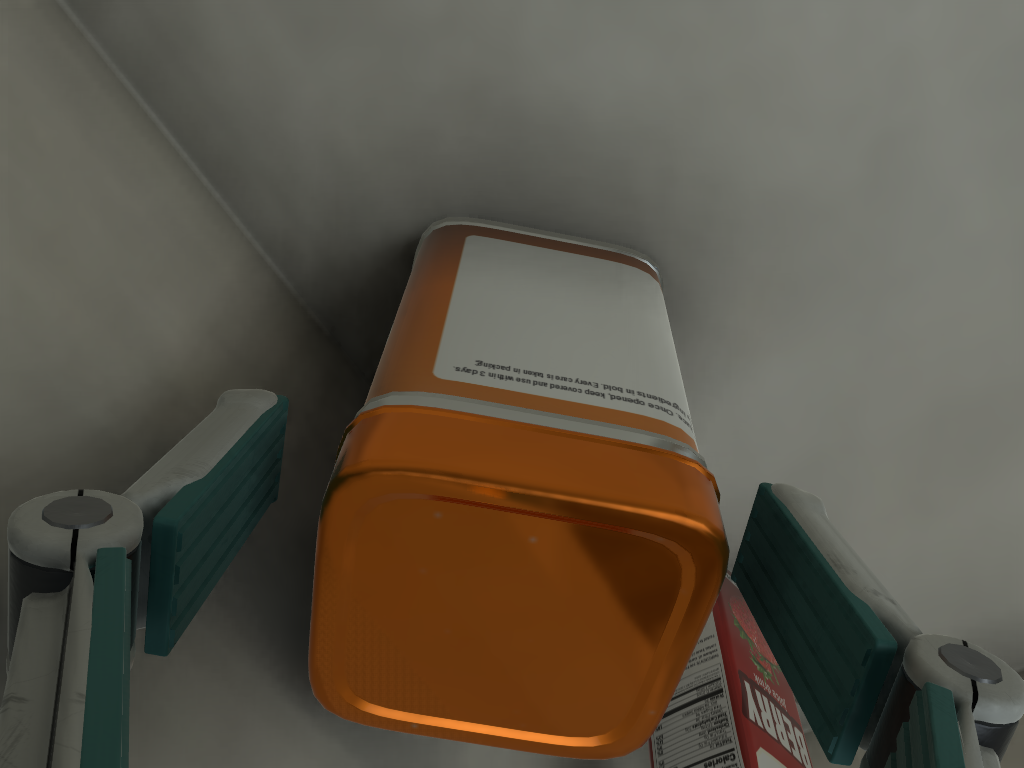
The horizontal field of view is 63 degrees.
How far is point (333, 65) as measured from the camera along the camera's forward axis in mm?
219

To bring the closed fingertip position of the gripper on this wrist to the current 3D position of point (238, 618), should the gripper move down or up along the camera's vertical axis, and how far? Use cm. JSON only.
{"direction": "down", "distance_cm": 2.3}

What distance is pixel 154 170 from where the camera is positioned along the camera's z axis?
22.0 cm

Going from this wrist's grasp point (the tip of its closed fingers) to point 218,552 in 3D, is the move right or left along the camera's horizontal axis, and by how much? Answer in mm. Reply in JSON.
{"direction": "left", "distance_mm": 52}

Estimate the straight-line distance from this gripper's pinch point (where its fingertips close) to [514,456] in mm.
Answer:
25

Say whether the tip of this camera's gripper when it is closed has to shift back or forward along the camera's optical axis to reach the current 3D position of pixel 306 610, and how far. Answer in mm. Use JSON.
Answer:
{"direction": "forward", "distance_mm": 29}

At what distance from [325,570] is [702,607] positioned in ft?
0.235

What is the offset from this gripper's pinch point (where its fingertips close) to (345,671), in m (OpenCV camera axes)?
(-0.036, 0.033, 0.004)

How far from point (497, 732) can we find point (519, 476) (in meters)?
0.071

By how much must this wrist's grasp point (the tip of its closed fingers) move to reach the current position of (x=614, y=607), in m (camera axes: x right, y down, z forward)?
(0.018, 0.016, -0.011)

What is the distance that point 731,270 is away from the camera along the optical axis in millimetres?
245

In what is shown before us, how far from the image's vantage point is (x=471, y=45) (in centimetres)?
21.5

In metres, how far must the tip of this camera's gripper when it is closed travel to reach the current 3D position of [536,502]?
0.026

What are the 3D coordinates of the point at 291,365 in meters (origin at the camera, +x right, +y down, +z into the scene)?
(-0.063, -0.005, 0.238)

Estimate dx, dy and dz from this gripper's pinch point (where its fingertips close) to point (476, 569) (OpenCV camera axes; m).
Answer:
(-0.008, 0.008, -0.014)

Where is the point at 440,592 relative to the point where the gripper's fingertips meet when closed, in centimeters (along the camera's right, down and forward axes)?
(-1.5, 1.3, -1.1)

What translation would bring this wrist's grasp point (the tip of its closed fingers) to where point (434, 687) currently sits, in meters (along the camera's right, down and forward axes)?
(-0.018, 0.037, 0.005)

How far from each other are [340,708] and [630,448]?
0.086m

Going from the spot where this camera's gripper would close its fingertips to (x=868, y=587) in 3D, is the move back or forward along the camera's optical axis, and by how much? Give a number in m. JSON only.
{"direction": "back", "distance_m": 0.029}

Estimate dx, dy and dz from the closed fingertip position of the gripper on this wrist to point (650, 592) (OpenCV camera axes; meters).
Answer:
(0.025, 0.013, -0.013)
